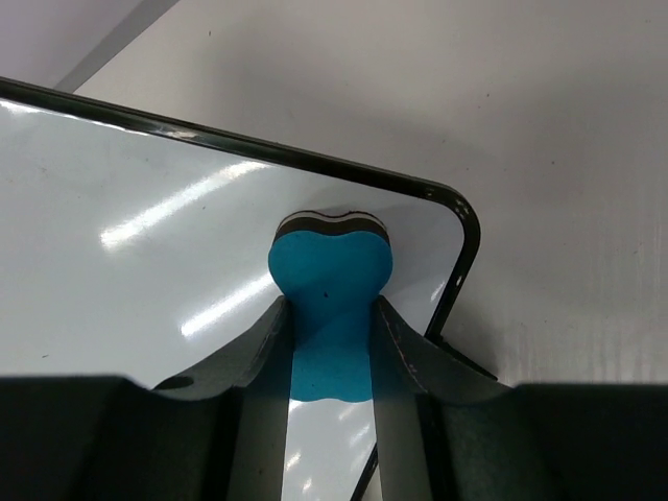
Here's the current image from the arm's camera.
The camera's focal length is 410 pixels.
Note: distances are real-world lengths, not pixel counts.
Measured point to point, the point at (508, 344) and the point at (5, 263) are 206 millimetres apart.
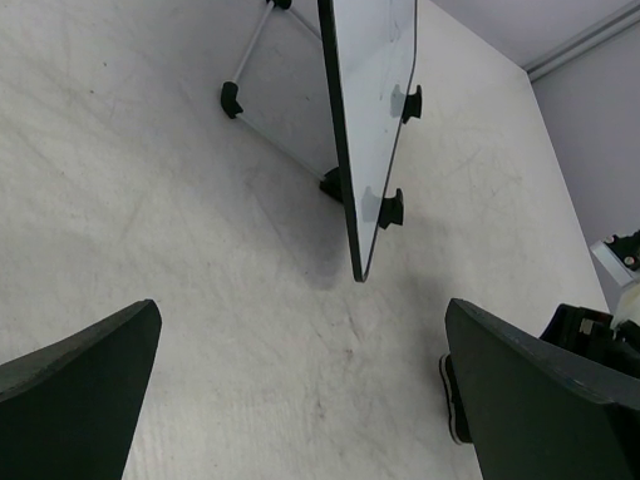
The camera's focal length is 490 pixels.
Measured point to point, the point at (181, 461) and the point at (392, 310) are 206 millimetres apart.
